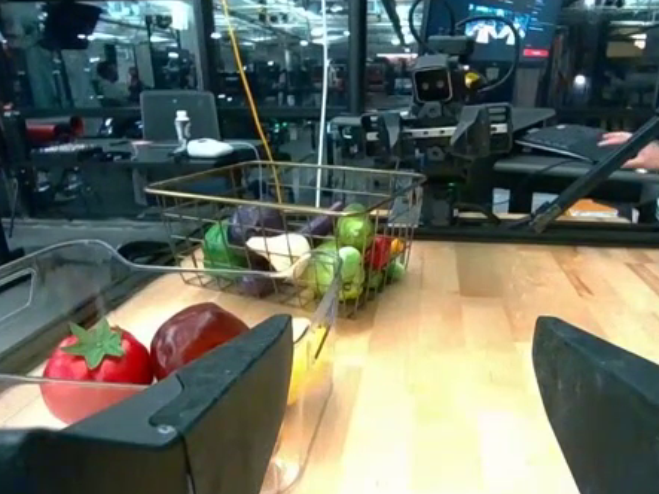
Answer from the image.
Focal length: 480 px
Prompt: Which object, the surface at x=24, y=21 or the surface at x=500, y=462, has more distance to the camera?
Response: the surface at x=24, y=21

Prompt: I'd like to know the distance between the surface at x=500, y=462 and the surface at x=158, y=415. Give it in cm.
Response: 30 cm

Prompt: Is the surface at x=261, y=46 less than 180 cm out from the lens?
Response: no

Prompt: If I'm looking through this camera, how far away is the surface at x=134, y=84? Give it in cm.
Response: 363 cm

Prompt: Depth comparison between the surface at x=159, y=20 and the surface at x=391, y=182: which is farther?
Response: the surface at x=159, y=20

